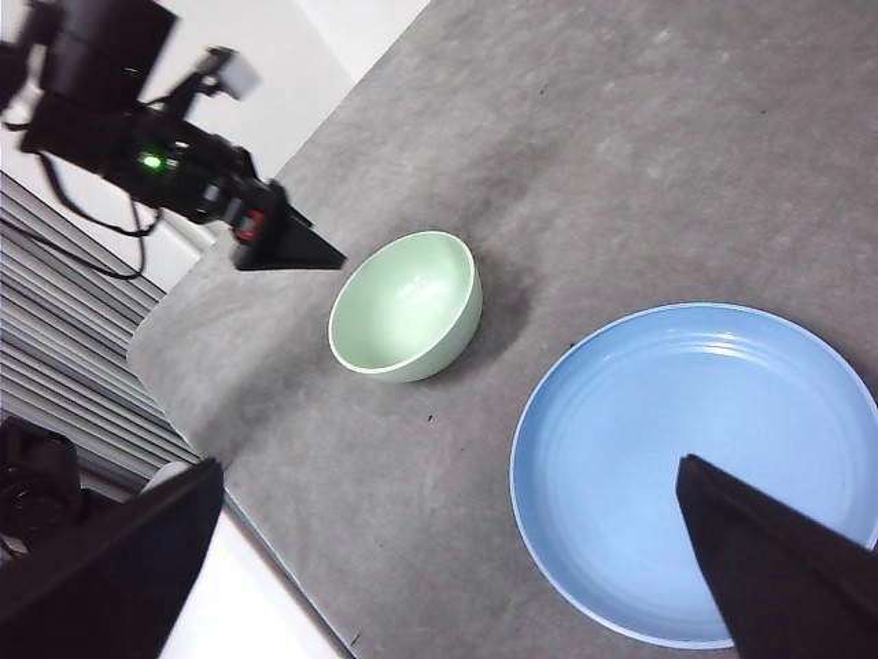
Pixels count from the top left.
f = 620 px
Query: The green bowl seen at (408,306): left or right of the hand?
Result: left
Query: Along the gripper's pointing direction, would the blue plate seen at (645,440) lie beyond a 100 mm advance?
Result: Yes
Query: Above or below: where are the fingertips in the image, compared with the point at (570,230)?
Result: Below
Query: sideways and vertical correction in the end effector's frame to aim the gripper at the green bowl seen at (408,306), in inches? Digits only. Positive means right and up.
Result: (-1.5, -4.3)
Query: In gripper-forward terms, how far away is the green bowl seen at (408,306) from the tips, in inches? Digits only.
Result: 16.4
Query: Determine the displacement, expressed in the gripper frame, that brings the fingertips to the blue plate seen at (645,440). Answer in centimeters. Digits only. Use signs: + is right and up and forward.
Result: (11.7, -12.6, 21.9)
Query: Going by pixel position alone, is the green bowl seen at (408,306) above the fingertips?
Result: Yes
